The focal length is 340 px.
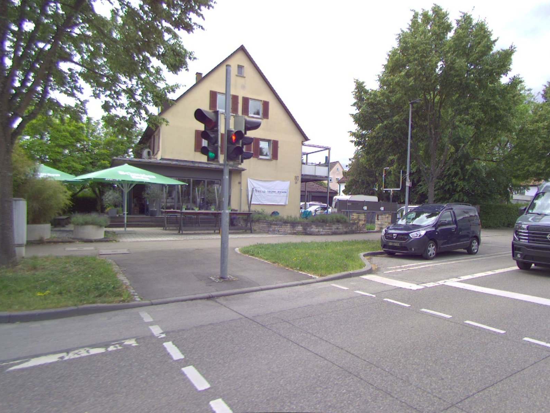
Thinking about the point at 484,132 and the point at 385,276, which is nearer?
the point at 385,276

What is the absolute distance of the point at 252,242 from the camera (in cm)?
1193

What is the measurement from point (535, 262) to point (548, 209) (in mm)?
1652

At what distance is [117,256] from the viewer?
29.4 ft

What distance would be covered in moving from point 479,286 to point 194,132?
18874 mm

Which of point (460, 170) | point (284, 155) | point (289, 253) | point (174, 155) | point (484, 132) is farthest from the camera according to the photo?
point (460, 170)

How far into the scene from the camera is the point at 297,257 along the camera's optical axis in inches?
359

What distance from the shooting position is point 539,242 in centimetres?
838

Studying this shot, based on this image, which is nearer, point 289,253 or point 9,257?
point 9,257

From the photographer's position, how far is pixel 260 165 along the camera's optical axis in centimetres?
2411

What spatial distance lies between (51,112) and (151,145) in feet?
47.7

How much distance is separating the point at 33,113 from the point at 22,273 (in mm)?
3642

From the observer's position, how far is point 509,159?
2959cm

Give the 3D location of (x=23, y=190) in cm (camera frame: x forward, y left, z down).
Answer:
(1090, 791, -47)

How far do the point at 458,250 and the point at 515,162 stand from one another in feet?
71.3

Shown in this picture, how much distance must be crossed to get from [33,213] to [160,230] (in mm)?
5563

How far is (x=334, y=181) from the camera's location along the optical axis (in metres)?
76.5

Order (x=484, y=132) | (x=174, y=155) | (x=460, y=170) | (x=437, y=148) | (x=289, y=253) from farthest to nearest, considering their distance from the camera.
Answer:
(x=460, y=170), (x=174, y=155), (x=437, y=148), (x=484, y=132), (x=289, y=253)

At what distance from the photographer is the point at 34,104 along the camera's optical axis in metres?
9.32

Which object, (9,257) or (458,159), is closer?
(9,257)

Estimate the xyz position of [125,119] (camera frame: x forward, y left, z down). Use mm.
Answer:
(10343, 4480, -2522)

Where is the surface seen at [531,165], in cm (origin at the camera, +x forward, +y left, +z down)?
(2642, -2045, -311)

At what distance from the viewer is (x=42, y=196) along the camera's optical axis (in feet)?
36.7
